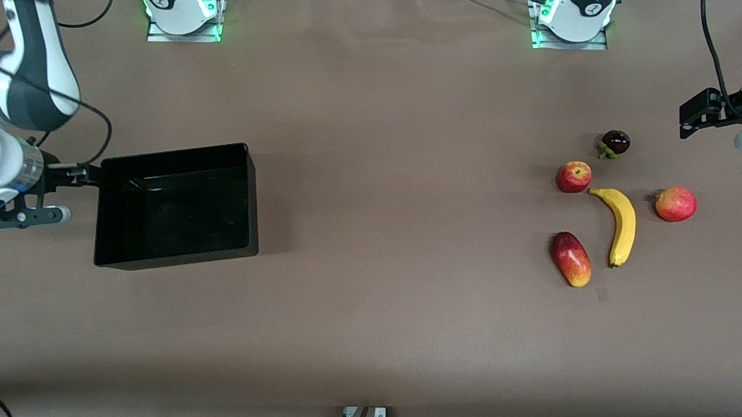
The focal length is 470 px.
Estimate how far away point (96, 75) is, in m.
1.224
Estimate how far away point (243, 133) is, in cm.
117.1
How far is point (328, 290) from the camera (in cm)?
104.6
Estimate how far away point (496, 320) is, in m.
1.028
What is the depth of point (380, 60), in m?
1.225
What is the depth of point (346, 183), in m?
1.129
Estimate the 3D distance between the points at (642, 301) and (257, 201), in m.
0.892
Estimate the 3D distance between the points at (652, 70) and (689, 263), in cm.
50.3
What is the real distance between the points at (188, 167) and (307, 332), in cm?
48.2
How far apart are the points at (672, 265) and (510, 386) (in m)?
0.464
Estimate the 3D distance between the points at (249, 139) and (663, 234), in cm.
100.0
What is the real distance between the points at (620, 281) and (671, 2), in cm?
80.9
